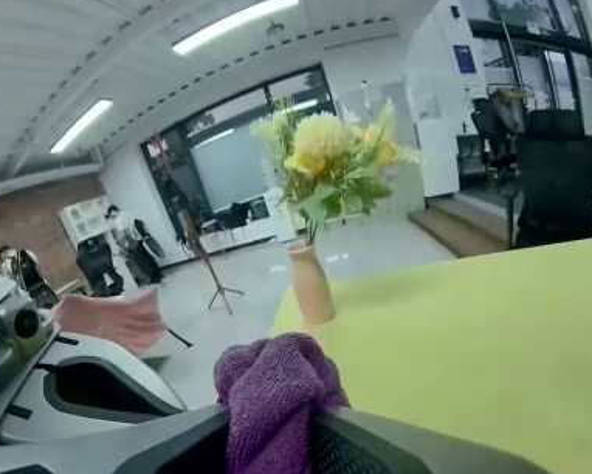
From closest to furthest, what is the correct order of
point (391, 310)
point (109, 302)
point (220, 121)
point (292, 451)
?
point (292, 451) < point (391, 310) < point (109, 302) < point (220, 121)

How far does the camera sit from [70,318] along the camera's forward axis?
869mm

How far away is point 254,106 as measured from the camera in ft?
12.075

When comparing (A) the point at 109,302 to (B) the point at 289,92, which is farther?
(B) the point at 289,92

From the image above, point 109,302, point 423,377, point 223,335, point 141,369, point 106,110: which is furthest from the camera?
point 106,110

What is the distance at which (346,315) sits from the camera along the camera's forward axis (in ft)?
1.243

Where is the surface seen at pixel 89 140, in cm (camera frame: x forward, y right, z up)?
(329.9, -358.9, 194.6)

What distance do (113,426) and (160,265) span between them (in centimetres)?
505.3

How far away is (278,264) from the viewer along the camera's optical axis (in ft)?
9.789

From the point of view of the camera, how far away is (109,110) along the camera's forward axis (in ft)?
9.453

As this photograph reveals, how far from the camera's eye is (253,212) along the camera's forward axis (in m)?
4.204

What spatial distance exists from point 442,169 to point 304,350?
373.7cm

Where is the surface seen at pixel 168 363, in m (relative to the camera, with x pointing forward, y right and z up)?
(1.519, -1.023, -0.976)

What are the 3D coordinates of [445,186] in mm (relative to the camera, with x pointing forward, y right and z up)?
(3109, 2092, 774)

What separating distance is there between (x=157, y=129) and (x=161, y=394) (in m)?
4.795

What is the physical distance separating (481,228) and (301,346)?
8.679ft

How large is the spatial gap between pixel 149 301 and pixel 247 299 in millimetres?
1032

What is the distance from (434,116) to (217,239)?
12.814ft

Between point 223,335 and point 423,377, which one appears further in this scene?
point 223,335

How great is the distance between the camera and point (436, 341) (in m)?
0.271

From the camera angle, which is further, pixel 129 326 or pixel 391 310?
pixel 129 326

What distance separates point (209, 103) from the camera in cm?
359.1

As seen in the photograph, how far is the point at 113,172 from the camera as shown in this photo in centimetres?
395.8
